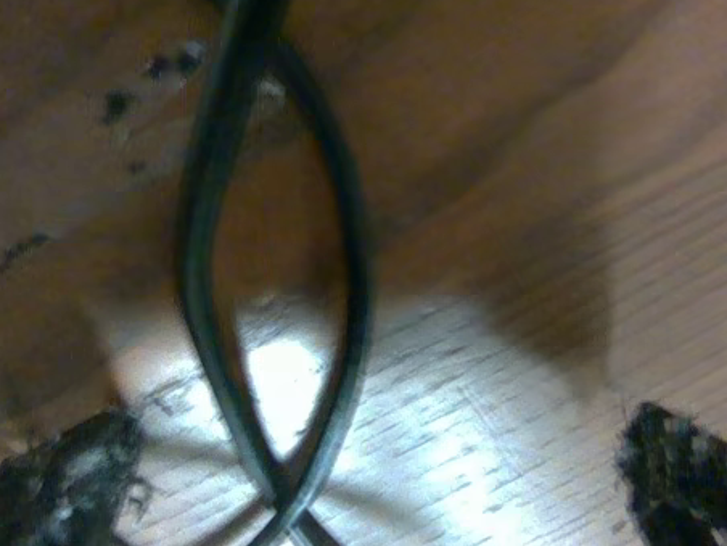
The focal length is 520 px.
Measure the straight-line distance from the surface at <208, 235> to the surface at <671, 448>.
8.5 cm
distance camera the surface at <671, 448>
8.8 cm
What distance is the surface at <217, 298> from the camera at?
8.9 cm
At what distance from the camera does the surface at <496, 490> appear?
11.1 cm
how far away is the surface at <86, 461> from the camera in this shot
8.0 cm
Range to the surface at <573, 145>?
8.7 cm
